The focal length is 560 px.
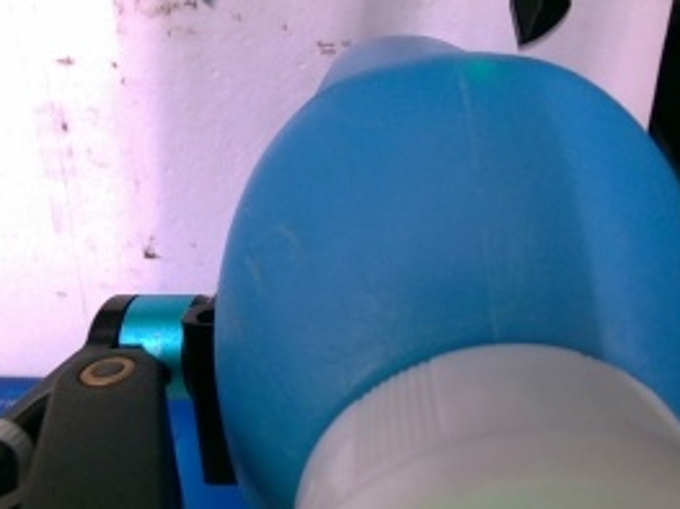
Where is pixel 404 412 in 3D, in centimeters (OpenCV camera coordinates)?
(0.7, 1.8, 6.3)

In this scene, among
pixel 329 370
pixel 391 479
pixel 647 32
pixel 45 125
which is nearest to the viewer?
pixel 391 479

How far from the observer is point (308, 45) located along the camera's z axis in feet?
0.892

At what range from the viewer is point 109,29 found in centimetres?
27.6

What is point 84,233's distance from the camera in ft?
1.027

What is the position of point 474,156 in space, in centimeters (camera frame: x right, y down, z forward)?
(1.9, -1.4, 8.0)

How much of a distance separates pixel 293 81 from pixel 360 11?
0.151 ft

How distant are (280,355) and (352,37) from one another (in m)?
0.223

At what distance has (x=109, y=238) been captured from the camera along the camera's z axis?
1.028ft

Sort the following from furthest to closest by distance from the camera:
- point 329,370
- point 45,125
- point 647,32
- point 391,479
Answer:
point 45,125 > point 647,32 > point 329,370 > point 391,479

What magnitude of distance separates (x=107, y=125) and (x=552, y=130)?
0.262 metres

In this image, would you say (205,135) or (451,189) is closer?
(451,189)

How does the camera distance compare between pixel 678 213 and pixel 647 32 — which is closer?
pixel 678 213

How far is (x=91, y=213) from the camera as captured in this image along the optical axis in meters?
0.309

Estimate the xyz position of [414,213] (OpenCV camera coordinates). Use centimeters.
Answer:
(1.1, -0.6, 7.8)

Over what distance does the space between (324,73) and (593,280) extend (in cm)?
22.4

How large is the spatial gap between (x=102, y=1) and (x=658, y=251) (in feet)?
0.904

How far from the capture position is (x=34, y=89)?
288 mm

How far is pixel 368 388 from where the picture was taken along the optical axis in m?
0.073

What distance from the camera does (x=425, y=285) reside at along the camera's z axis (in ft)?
0.247

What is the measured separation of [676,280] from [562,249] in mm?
21

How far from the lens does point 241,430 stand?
0.281ft
